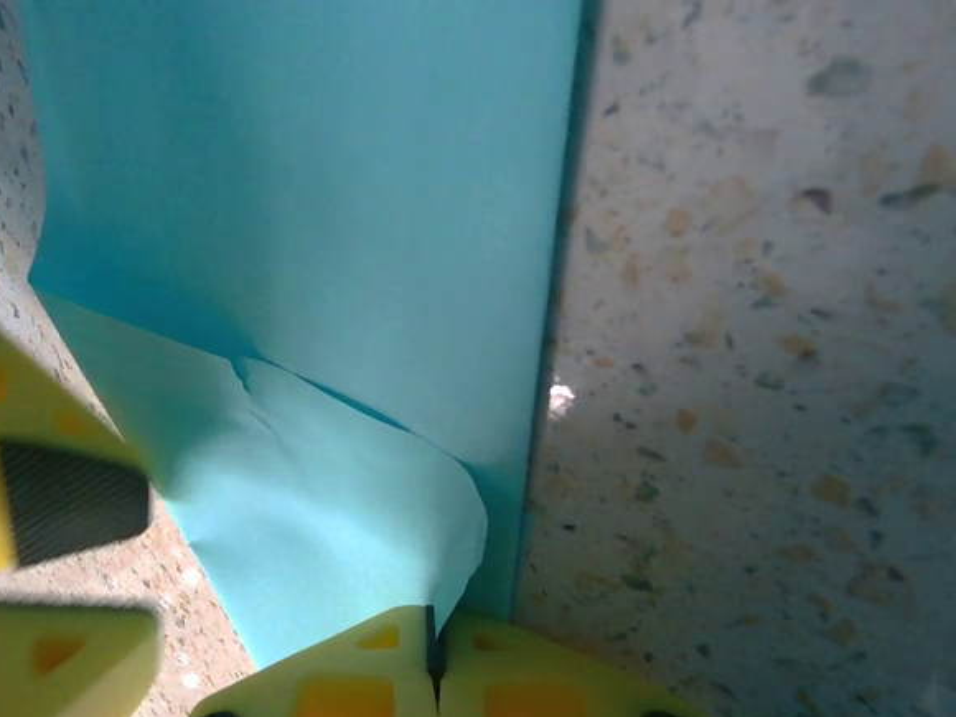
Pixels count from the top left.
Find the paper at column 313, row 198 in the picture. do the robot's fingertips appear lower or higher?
In the picture, the robot's fingertips appear lower than the paper at column 313, row 198.
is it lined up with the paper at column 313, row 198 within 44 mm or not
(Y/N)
N.
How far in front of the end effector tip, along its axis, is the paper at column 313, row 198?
1.3 cm along the approach axis.
